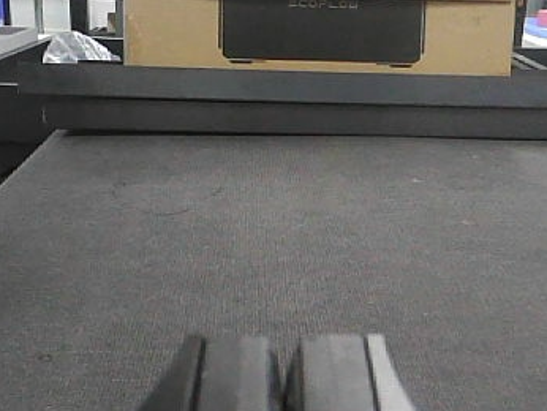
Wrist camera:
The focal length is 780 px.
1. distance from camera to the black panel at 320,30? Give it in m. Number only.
0.87
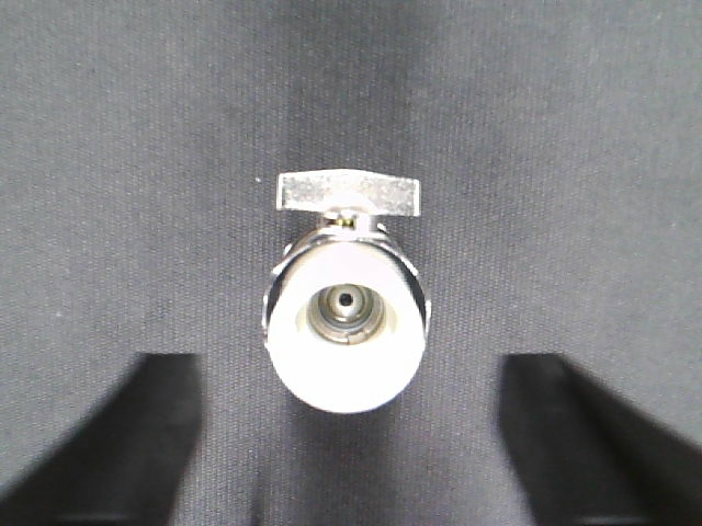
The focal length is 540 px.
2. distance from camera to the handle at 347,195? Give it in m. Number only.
0.17
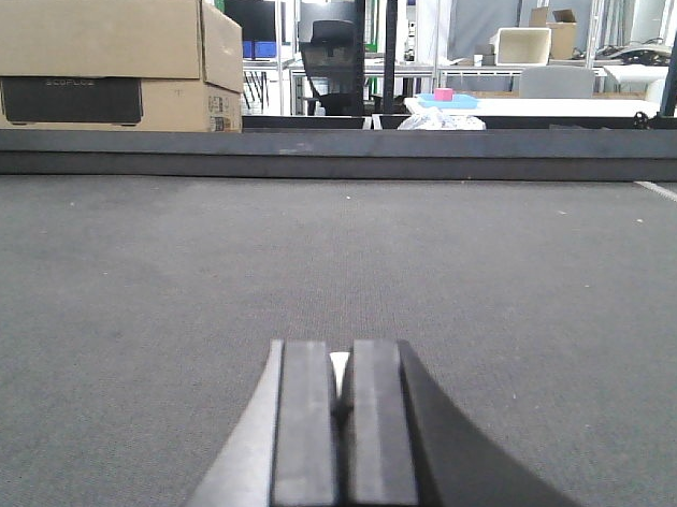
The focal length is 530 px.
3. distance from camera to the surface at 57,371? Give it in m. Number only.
0.39
